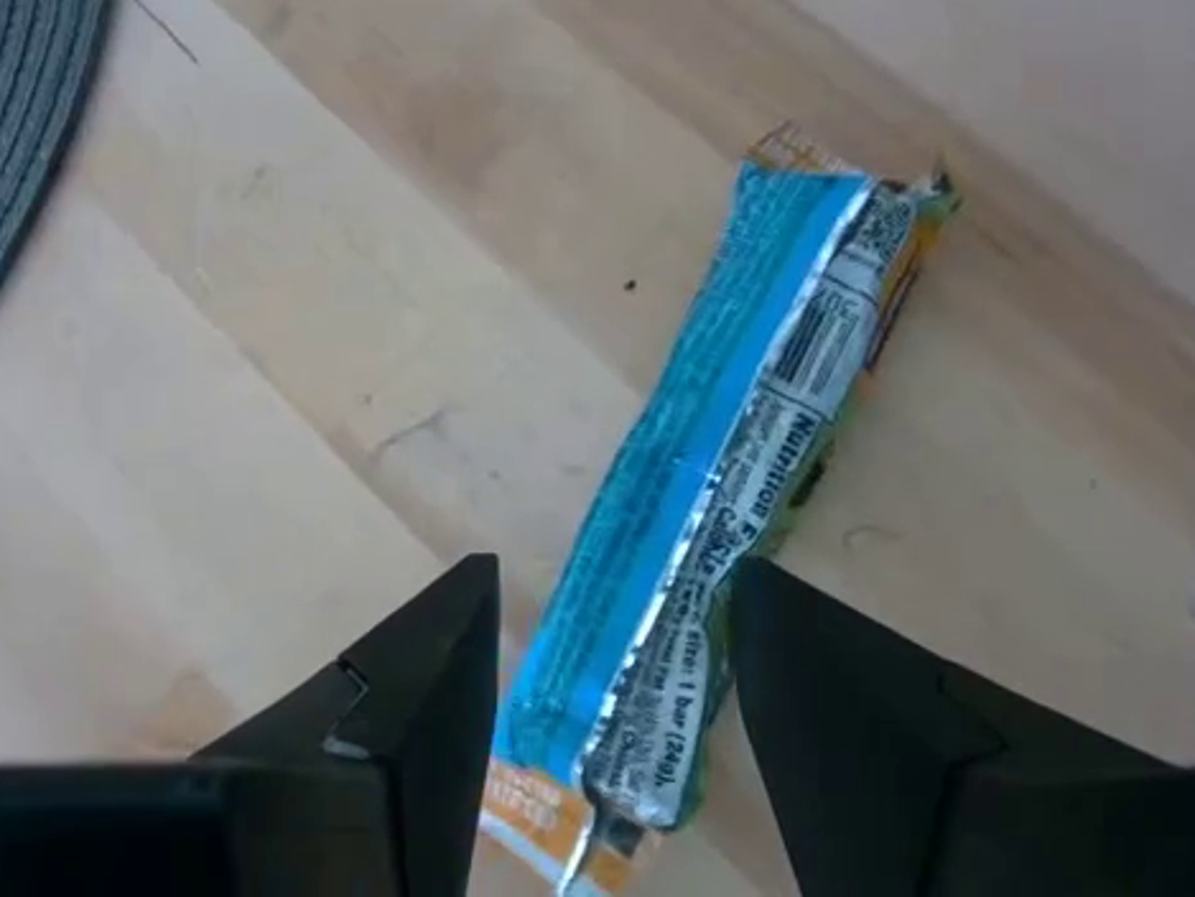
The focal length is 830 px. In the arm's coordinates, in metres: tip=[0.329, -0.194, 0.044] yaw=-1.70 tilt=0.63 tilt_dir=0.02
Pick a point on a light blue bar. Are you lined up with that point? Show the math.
Light blue bar: at (724, 500)
Going straight down, the gripper lands at: (619, 600)
Offset right in the image: about 0.016 m
Offset up in the image: about 0.014 m
Image right, in the arm's axes = (cos(yaw), sin(yaw)) = (cos(-1.70), sin(-1.70)) = (-0.129, -0.992)
Image up, in the arm's axes = (-sin(yaw), cos(yaw)) = (0.992, -0.129)
Move = offset right * image right + offset up * image up = 0.016 * (-0.129, -0.992) + 0.014 * (0.992, -0.129) = (0.012, -0.018) m
Target = tip + move = (0.329, -0.194) + (0.012, -0.018) = (0.341, -0.212) m
Distance to move = sqrt(0.012^2 + (-0.018)^2) = 0.022 m
Lined up (within 0.02 m)? 0.022 >= 0.02, so no
